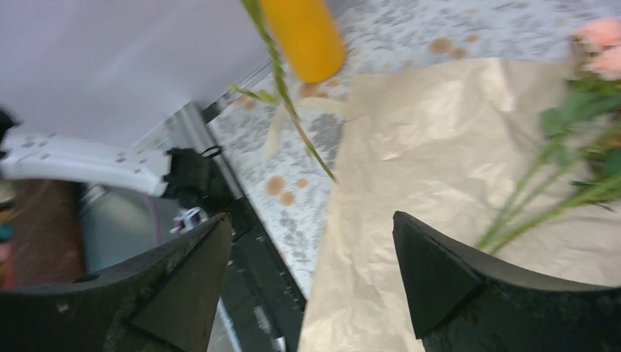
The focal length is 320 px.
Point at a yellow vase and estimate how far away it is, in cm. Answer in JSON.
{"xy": [298, 18], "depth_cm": 53.3}
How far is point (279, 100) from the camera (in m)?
0.678
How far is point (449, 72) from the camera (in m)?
0.506
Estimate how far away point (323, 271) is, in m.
0.493
